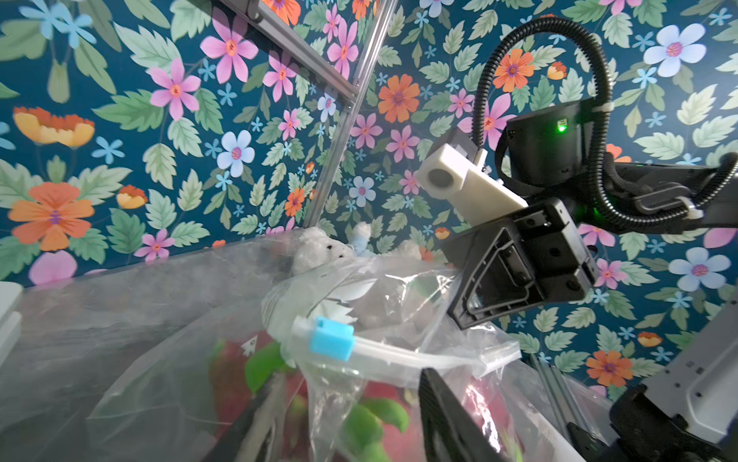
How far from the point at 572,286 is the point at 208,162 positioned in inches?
20.67

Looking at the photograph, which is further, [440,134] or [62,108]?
[440,134]

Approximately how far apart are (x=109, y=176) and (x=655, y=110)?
39.11 inches

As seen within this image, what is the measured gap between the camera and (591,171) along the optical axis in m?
0.224

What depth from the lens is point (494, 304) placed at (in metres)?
0.188

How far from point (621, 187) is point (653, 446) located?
35.4 centimetres

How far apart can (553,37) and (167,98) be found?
0.785 metres

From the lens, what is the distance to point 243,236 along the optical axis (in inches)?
24.22

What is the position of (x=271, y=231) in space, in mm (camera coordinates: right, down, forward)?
(-270, 0, 711)

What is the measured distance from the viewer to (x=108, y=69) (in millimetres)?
290

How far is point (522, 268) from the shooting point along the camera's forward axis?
0.194 m

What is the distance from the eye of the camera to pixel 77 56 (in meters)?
0.264

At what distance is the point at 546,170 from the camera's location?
9.34 inches

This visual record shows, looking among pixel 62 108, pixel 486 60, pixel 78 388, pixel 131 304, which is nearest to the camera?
pixel 78 388

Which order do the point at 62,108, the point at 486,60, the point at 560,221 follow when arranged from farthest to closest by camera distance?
the point at 486,60 > the point at 62,108 > the point at 560,221

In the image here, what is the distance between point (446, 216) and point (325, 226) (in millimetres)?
394

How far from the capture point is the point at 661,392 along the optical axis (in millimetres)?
375

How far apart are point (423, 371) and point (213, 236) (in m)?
0.560

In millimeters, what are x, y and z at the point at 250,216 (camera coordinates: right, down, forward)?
(-281, -32, 605)

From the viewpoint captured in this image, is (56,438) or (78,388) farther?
(78,388)

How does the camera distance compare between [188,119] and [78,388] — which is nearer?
[78,388]

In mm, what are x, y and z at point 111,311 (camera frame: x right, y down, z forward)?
(-323, 95, 312)

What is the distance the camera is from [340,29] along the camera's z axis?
59.7cm
